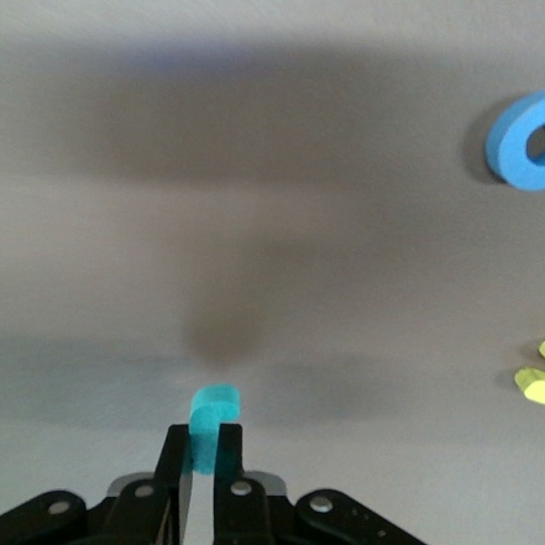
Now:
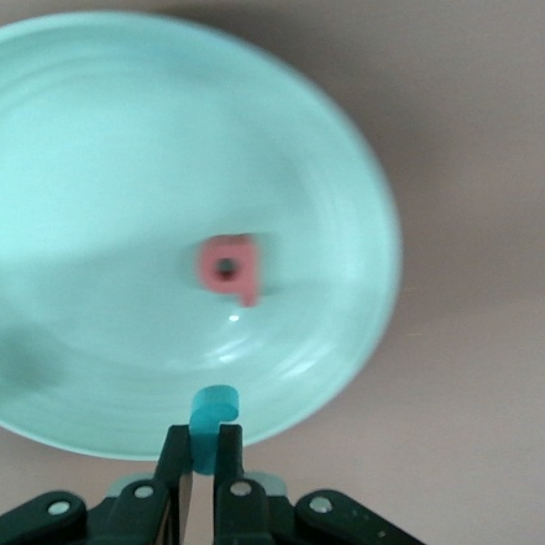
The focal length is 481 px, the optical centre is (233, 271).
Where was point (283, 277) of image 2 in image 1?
out of view
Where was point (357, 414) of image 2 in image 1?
out of view
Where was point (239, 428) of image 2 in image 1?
on the gripper
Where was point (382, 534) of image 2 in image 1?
on the gripper
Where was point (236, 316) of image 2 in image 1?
out of view
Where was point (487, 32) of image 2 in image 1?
out of view
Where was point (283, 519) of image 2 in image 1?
on the gripper
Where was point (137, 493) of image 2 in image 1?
on the gripper
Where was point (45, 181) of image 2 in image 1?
out of view
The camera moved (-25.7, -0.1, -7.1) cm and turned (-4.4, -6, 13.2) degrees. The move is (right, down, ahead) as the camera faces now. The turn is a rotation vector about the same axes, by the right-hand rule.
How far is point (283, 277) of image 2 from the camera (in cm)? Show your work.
Same point in image 1: out of view, so can't triangulate
Estimated depth ~ 20.1 cm
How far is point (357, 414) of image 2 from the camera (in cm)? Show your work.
Same point in image 1: out of view, so can't triangulate
Estimated depth ~ 26.3 cm
